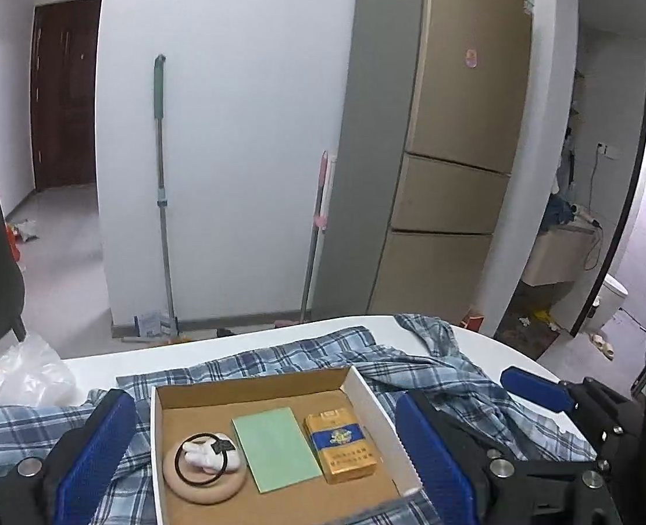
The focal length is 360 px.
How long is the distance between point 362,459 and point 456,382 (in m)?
0.173

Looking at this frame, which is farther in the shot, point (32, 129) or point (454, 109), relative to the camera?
point (32, 129)

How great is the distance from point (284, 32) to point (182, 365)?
4.027ft

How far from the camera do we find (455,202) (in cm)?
116.6

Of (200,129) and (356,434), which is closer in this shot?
(356,434)

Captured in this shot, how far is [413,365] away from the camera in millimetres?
454

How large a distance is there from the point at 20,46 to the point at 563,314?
17.265ft

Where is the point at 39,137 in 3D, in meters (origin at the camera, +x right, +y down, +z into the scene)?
(-2.900, -1.437, 2.735)

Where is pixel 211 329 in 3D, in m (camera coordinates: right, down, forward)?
(-0.511, 0.311, 1.575)

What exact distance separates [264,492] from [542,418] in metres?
0.431

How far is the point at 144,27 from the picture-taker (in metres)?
0.926

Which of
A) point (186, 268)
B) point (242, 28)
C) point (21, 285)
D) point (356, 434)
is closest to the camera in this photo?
point (356, 434)

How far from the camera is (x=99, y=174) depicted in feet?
3.568

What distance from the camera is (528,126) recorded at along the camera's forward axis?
4.340 feet

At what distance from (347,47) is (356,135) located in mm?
389

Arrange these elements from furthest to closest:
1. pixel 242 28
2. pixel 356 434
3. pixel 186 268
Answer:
pixel 186 268 > pixel 242 28 > pixel 356 434

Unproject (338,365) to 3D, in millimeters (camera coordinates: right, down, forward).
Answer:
(23, 141, 479)

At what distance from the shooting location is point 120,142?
1077mm

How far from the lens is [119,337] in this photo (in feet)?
4.682

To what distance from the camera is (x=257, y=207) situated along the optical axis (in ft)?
4.657

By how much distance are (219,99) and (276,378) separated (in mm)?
1109

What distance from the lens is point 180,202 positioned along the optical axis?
1275 millimetres

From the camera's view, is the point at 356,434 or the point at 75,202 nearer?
the point at 356,434
